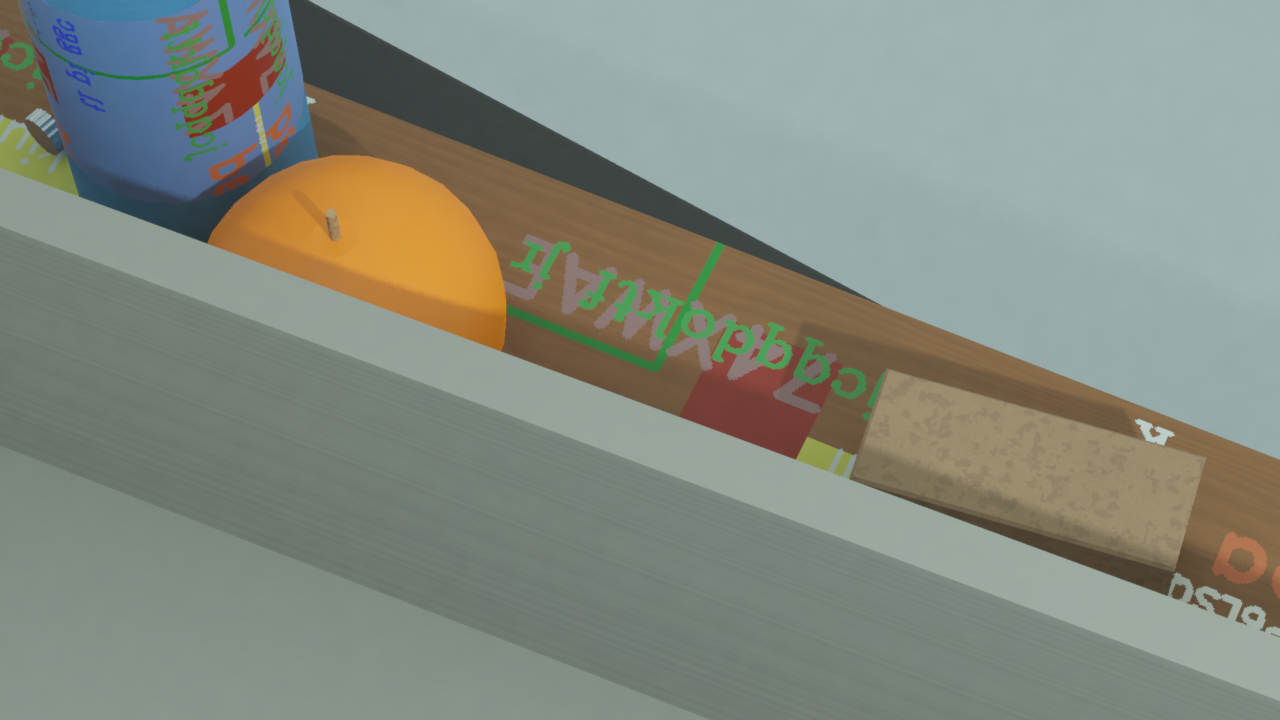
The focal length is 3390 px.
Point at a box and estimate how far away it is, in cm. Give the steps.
Position in the image: (1032, 477)
Endpoints: (869, 419), (1186, 526)
Size in pixels = sqrt((1186 - 869)**2 + (526 - 419)**2) = 335 px
Actual size ~ 7.5 cm
Distance = focal length * actual size / size in pixels = 3390 * 7.5 / 335 = 75.9 cm
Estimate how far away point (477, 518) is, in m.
0.733
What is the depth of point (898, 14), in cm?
193.0
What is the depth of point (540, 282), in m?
0.837
